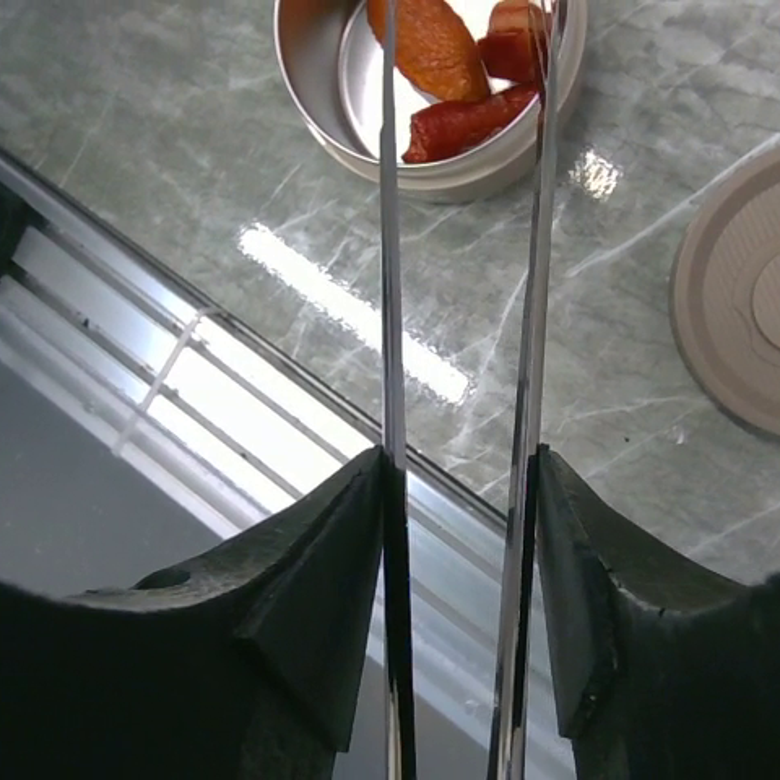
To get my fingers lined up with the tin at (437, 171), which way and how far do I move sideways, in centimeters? left by 1.2
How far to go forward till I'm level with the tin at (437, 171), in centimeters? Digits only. 13.1
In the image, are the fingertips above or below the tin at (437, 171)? below
